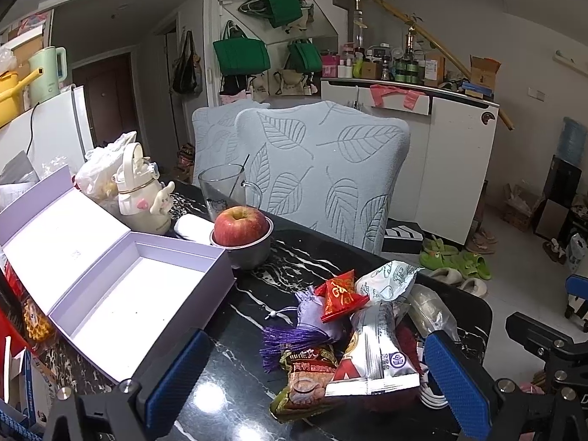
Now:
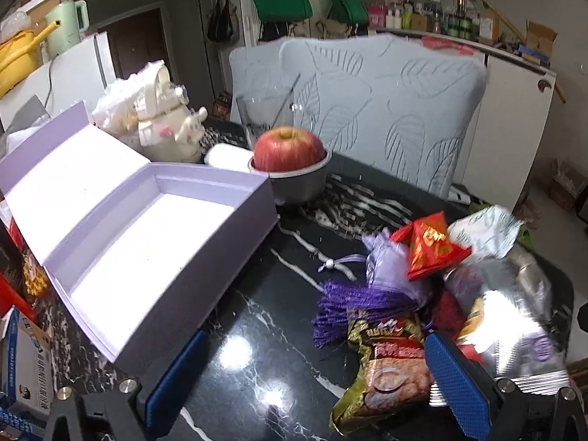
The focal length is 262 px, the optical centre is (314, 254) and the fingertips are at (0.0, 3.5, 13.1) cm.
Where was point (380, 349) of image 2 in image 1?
[297, 366]
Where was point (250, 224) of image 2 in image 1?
[214, 286]
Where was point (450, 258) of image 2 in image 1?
[352, 304]
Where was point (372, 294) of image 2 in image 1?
[295, 333]
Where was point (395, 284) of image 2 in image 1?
[313, 325]
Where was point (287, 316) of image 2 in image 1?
[244, 352]
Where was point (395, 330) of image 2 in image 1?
[313, 356]
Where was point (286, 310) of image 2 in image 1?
[244, 348]
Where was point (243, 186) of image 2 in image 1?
[207, 256]
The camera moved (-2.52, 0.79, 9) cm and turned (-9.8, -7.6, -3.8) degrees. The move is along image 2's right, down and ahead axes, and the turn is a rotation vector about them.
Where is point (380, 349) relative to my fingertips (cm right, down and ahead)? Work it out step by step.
Same point in image 1: (297, 366)
Lens distortion: too large to triangulate
Depth by eye ≈ 12.6 cm
Right of the camera ≈ 3.4 cm
Down from the camera ≈ 4.9 cm
From the fingertips = (right, down, depth) − fingertips = (3.4, 4.9, 12.6) − (0.0, 3.5, 13.1) = (3.4, 1.4, -0.5) cm
Between the fingers? maybe
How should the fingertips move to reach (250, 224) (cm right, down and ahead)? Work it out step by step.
Same point in image 1: (214, 286)
Lens distortion: too large to triangulate
Depth by eye ≈ 24.2 cm
Right of the camera ≈ -6.1 cm
Down from the camera ≈ -2.9 cm
From the fingertips = (right, down, depth) − fingertips = (-6.1, -2.9, 24.2) − (0.0, 3.5, 13.1) = (-6.1, -6.4, 11.1) cm
Between the fingers? no
